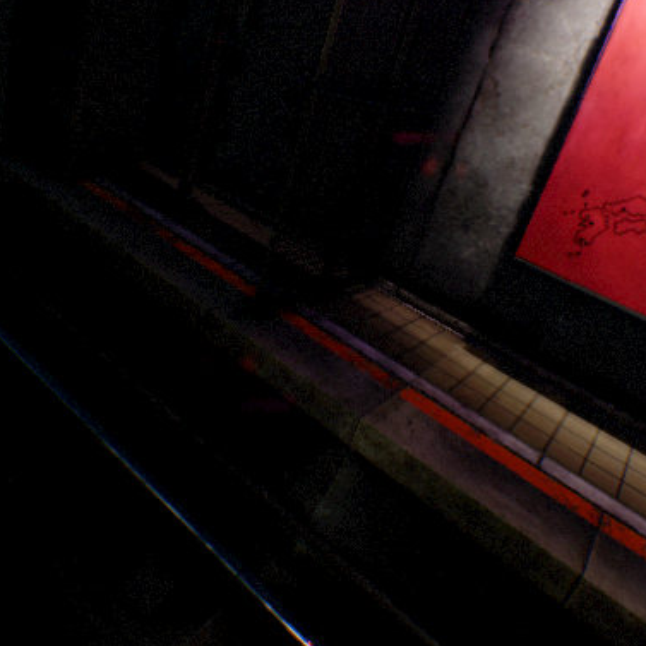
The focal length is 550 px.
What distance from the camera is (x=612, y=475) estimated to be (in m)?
5.27

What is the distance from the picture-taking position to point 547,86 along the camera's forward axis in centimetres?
584

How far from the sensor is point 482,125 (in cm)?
640

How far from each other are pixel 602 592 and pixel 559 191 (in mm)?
3563

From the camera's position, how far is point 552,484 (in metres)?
4.92

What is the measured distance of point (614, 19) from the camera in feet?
15.6

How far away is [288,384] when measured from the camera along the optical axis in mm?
5418

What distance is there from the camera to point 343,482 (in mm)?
5192

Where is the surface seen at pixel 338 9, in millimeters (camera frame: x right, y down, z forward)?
(140, -2693, 4380)

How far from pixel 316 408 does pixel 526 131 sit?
157 inches

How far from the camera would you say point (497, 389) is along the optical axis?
19.9 feet

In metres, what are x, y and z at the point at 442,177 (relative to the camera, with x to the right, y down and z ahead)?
(1.58, -1.91, 6.85)

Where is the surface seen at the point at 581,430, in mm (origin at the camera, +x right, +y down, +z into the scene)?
(2741, 1099, 5821)

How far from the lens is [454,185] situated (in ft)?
22.2
